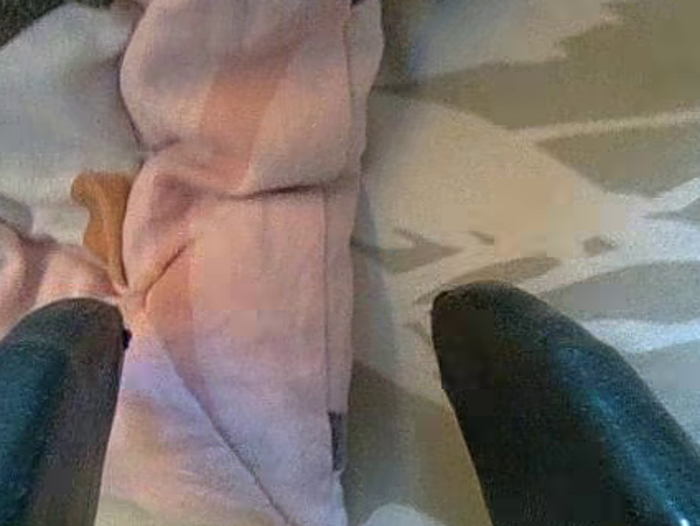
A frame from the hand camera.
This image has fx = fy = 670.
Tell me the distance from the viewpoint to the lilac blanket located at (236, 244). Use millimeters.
The lilac blanket located at (236, 244) sits about 104mm away.
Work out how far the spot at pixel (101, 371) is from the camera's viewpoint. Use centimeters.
Somewhere near 8.7cm.
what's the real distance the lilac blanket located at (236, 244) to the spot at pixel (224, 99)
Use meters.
About 0.022m, straight-line.
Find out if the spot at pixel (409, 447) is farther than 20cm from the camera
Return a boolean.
False
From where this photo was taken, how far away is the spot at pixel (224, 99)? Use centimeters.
The camera is 10.0cm from the spot at pixel (224, 99).
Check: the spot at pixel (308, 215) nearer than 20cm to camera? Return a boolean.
True
